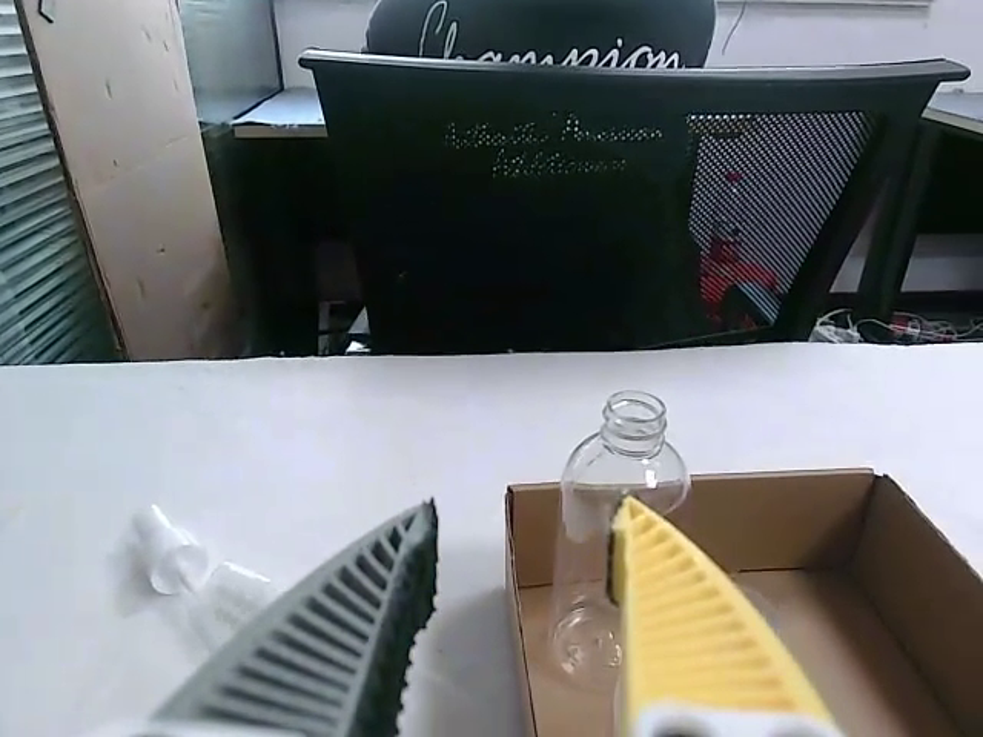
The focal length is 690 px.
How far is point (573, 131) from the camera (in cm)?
63.7
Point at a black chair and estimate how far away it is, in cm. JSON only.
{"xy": [615, 200], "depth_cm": 67.7}
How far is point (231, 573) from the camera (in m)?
0.366
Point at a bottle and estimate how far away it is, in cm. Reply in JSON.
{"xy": [621, 467], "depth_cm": 23.9}
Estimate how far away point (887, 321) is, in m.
2.202
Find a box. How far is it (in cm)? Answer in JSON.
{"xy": [885, 530], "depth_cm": 30.8}
